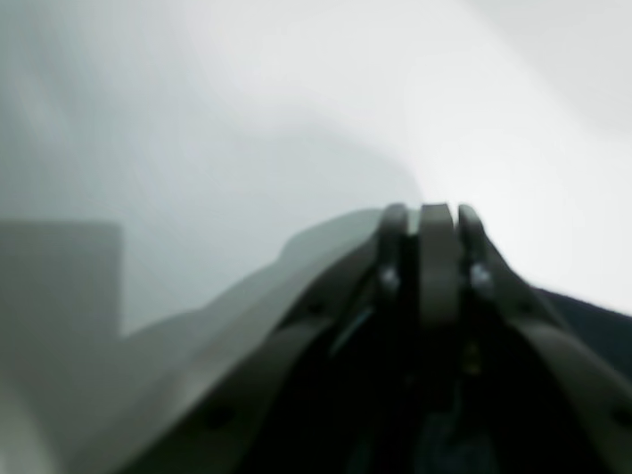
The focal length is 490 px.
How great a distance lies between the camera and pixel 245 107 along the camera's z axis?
4.74 inches

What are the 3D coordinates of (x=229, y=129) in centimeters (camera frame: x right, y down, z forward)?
(-1.9, -2.5, 12.1)

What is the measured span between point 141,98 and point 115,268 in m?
0.040

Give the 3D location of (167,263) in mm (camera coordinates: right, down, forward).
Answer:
(-33, 6, 123)

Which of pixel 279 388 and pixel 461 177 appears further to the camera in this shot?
pixel 461 177

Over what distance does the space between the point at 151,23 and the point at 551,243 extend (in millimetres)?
110

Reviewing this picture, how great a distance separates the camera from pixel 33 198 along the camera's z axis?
12.4 centimetres

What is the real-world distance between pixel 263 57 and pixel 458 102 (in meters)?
0.048

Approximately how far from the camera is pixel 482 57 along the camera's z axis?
11.8 centimetres

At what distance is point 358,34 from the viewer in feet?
0.389

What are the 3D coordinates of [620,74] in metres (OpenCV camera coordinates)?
(0.082, -0.044, 0.117)

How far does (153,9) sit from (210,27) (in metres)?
0.013

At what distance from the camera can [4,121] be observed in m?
0.125

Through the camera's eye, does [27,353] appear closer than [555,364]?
No

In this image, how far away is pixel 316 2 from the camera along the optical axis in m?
0.119

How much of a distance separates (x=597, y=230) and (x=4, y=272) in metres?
0.142

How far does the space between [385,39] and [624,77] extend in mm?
66

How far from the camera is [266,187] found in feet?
0.398

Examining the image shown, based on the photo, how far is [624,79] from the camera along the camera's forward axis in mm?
117

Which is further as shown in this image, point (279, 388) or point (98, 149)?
point (98, 149)

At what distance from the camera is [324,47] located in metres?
0.119
